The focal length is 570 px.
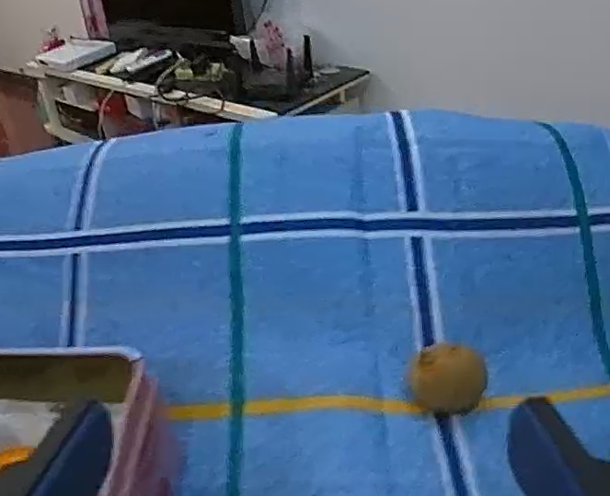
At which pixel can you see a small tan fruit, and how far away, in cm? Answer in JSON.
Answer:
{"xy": [448, 377], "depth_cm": 19.6}

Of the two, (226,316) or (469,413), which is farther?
(226,316)

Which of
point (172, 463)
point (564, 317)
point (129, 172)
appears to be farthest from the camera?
point (129, 172)

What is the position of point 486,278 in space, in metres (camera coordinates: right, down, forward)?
(0.077, 0.013, 0.230)

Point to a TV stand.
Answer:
(224, 109)

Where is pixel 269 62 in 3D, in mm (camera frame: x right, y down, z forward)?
(-97, -499, 1458)

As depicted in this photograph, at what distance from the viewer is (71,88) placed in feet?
6.661

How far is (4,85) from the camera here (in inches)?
140.40

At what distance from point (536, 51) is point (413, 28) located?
1.090 feet

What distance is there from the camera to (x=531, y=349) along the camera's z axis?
0.217 meters

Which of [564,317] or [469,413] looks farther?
[564,317]

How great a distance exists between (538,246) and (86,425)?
198 mm

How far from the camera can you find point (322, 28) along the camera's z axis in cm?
153.1

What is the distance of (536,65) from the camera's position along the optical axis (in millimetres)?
1164

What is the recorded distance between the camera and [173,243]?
0.248 m

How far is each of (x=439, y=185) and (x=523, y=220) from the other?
0.041 meters

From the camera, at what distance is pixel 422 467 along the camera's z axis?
0.183m

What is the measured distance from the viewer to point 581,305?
0.223 m

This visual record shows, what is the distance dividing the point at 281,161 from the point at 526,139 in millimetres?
116
